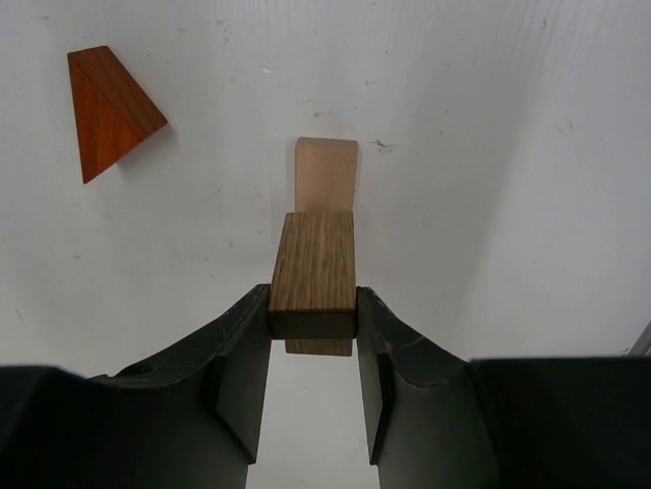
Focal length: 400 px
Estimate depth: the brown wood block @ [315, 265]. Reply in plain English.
The depth of the brown wood block @ [315, 265] is 14.6 centimeters.
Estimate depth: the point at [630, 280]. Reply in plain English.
The depth of the point at [630, 280] is 23.2 centimeters.
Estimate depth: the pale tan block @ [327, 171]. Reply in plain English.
The depth of the pale tan block @ [327, 171] is 19.2 centimeters.
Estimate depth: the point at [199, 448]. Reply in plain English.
The depth of the point at [199, 448] is 6.8 centimeters.
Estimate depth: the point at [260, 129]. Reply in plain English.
The depth of the point at [260, 129] is 19.7 centimeters.
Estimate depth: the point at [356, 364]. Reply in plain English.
The depth of the point at [356, 364] is 28.6 centimeters.
